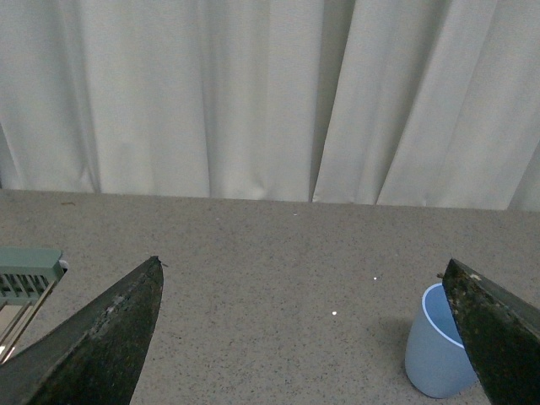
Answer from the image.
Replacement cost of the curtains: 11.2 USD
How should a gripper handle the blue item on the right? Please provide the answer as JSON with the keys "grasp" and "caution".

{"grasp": "Close the jaws gently around opposite sides of its wall.", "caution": "Avoid squeezing hard, and keep it level while lifting."}

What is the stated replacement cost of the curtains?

11.2 USD

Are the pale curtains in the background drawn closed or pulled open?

The curtains are drawn closed.

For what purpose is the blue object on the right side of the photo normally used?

It is a cup, which is normally used for holding beverages to drink.

Which one is deeper in the image, the blue cup at [433, 349] or pixel [132, 156]?

pixel [132, 156]

